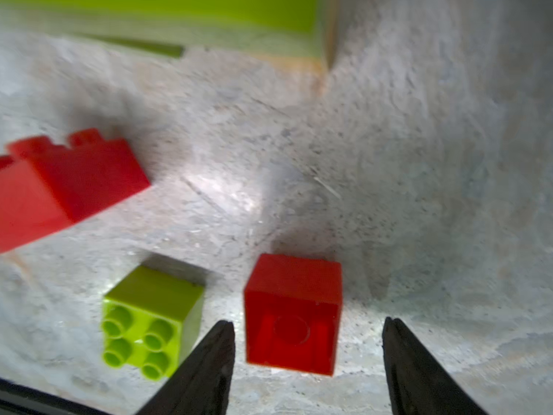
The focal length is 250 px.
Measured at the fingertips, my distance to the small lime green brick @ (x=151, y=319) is 5.9 centimetres.
